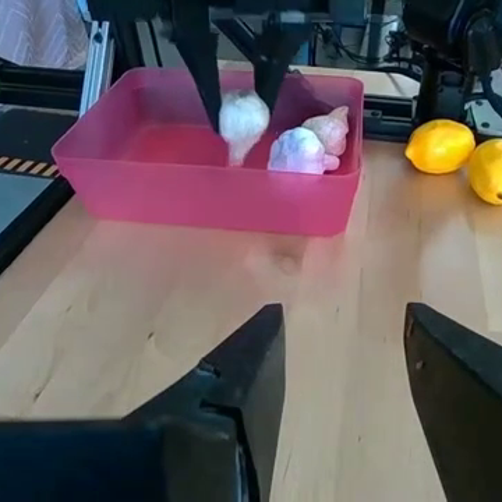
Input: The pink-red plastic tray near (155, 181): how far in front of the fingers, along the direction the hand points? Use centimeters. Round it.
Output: I'd say 27 cm.
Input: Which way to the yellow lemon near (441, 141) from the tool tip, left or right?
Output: Right, no doubt.
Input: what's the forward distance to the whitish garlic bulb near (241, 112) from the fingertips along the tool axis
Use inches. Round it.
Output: Around 9 in forward.
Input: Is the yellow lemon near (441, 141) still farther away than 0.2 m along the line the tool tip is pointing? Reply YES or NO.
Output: YES
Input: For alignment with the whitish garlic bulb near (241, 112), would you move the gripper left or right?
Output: Left, as far as I can tell.
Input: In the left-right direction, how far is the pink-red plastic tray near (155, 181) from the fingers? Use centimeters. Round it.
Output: Something like 13 cm to the left.
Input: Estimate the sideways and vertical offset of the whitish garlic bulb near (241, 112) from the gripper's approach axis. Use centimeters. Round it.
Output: Move the gripper 5 cm to the left and 3 cm up.
